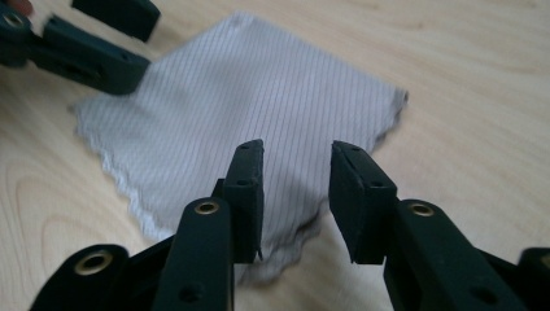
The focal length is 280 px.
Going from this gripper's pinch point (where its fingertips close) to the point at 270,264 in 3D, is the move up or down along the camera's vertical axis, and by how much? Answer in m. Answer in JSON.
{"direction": "down", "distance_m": 0.037}

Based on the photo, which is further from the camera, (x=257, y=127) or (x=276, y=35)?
(x=276, y=35)

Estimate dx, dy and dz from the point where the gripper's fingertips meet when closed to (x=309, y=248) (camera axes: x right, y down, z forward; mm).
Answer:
(5, 31, 2)

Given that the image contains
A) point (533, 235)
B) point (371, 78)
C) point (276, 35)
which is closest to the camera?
point (533, 235)

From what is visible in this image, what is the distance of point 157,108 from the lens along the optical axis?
153 millimetres

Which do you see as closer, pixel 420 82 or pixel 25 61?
pixel 25 61

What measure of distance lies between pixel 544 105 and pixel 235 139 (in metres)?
0.158

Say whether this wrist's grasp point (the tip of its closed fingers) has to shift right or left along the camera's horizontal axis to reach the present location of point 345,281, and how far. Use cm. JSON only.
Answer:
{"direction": "right", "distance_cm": 1.8}

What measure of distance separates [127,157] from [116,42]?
0.097 metres

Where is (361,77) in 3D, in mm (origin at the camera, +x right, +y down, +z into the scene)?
(49, -44, 159)

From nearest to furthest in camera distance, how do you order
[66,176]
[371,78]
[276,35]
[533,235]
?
[533,235], [66,176], [371,78], [276,35]

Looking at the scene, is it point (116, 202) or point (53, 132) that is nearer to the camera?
point (116, 202)

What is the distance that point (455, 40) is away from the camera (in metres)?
0.171

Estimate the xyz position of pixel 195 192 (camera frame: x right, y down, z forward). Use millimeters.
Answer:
(-36, 17, 128)

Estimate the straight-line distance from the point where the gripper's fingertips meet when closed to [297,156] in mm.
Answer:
24

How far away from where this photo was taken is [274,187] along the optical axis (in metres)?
0.128

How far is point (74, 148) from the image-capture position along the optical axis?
0.146m

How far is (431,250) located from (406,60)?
140 mm

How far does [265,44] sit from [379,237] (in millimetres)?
142

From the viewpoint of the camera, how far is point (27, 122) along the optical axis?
0.157 m

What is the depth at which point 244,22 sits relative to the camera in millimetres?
185

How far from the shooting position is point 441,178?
0.126 meters

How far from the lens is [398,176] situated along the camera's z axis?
128 millimetres

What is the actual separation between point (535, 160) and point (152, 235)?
17.2 cm

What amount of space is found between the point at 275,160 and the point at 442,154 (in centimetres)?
7.9

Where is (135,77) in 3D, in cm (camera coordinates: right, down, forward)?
(-6.8, -3.8, 13.7)

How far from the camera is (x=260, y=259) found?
11.2 centimetres
